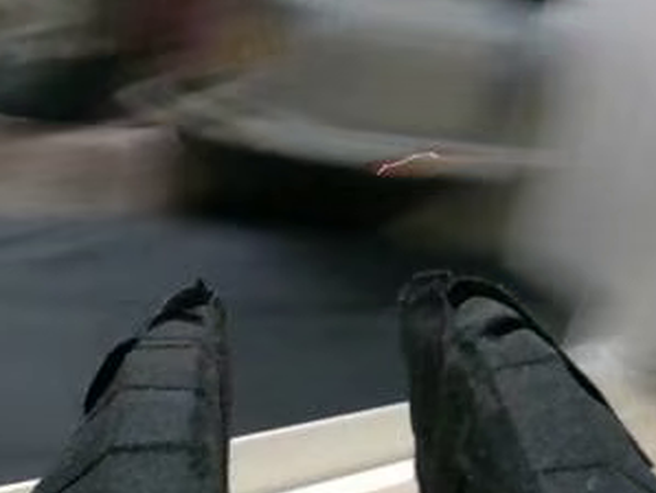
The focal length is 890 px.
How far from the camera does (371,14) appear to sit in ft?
2.844

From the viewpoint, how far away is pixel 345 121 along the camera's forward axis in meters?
0.896

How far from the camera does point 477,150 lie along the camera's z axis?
3.126 feet

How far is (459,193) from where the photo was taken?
0.970m

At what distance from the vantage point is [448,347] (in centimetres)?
8.6

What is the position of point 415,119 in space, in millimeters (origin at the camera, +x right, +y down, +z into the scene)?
(88, -131, 925)

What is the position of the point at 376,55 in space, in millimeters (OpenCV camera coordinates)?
(45, -189, 881)

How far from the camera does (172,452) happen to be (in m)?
0.069

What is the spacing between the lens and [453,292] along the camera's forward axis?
95 mm

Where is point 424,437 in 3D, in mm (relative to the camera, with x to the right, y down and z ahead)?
(10, 20, 94)

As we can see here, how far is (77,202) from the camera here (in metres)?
0.879

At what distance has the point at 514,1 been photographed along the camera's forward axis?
910 mm
